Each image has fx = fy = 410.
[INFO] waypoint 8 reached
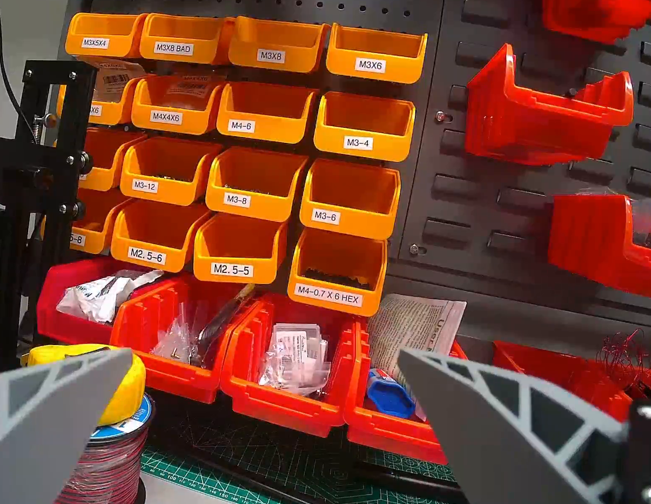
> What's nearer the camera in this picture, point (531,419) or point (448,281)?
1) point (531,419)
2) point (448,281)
1) point (531,419)
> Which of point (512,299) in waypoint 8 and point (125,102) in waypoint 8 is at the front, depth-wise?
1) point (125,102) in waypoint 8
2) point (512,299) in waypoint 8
1) point (125,102) in waypoint 8
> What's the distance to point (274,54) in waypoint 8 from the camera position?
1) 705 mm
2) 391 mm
2) 391 mm
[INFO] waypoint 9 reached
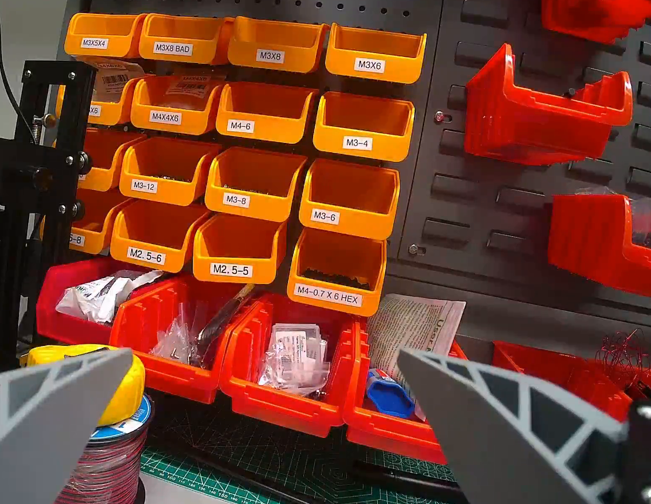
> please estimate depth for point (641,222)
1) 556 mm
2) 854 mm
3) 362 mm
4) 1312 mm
3) 362 mm
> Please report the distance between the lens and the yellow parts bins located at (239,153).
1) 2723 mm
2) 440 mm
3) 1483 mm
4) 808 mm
2) 440 mm
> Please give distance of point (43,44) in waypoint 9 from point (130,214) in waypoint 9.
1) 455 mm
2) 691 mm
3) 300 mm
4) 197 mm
1) 455 mm
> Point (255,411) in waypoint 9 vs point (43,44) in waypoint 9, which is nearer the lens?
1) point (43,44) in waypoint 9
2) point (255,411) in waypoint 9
2) point (255,411) in waypoint 9
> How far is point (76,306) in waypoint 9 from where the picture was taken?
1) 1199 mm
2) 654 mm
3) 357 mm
3) 357 mm
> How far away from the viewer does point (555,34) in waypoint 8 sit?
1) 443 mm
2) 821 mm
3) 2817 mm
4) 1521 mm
1) 443 mm
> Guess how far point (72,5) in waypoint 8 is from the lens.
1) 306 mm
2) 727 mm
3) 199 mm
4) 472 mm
4) 472 mm
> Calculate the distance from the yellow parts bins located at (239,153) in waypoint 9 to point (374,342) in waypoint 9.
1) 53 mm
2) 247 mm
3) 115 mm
2) 247 mm
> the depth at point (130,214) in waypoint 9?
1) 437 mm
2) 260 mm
1) 437 mm
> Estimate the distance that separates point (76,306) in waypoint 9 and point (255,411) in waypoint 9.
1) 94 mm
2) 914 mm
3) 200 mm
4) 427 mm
3) 200 mm
